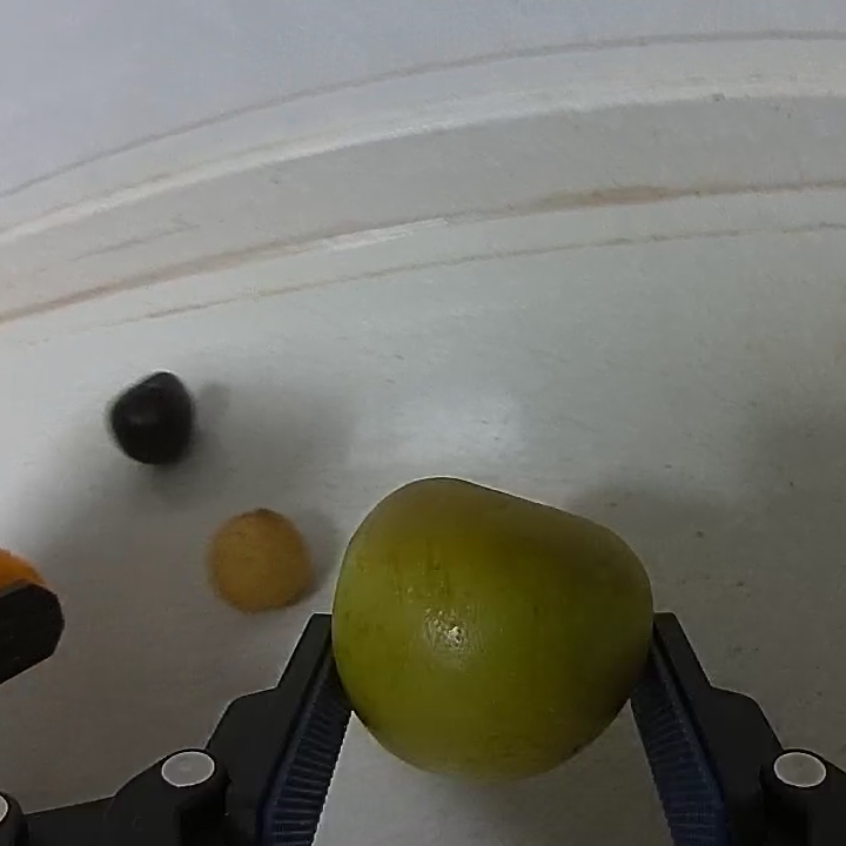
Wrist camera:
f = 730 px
Prompt: Which piece, left or right, would the yellow-green fruit @ column 490, row 622 land in if the picture were sliced top to bottom at a point between the yellow-green fruit @ column 490, row 622 and the small dark fruit @ column 150, row 420?
Response: right

Prompt: To bring the yellow-green fruit @ column 490, row 622 into the middle of the view after focusing on the small dark fruit @ column 150, row 420, should I tell the operator to pan right or left?
Response: right

Prompt: A time-of-flight sensor at the camera times light round trips. Which gives the longer round trip: the yellow-green fruit @ column 490, row 622 or the small dark fruit @ column 150, row 420?
Response: the small dark fruit

